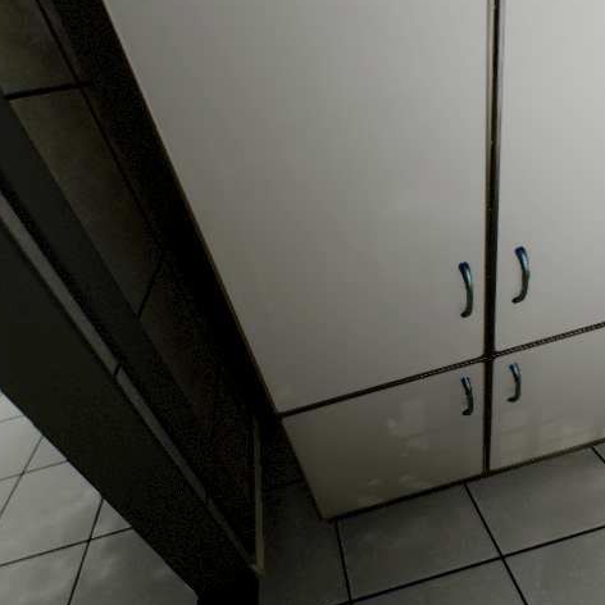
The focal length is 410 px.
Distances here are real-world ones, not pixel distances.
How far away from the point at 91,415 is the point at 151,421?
12 centimetres

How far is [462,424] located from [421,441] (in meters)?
0.14

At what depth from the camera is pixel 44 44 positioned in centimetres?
107

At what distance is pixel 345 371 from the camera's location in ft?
3.41

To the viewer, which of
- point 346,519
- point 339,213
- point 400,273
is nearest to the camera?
point 339,213

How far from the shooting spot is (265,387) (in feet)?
3.40

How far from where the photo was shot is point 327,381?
41.3 inches

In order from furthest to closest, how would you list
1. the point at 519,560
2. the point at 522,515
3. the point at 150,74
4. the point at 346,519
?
the point at 346,519, the point at 522,515, the point at 519,560, the point at 150,74

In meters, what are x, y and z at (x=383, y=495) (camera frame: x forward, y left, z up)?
(1.32, -0.28, -0.66)

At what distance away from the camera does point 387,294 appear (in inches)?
37.1

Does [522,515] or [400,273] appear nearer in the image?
[400,273]

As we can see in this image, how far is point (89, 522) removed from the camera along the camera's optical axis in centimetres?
174

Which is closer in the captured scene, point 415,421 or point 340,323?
point 340,323

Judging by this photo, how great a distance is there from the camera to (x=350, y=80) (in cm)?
73

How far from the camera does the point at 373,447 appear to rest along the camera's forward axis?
3.92 feet

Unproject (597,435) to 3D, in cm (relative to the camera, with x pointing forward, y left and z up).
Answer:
(130, -103, -46)

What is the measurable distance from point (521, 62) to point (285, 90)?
422 mm

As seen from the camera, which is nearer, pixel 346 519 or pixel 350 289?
pixel 350 289

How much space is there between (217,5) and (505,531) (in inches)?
61.1

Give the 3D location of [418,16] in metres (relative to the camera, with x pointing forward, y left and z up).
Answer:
(0.70, -0.19, 0.46)

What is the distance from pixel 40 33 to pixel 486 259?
3.76 ft

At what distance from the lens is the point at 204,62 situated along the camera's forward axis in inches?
27.8

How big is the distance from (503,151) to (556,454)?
1.18 metres
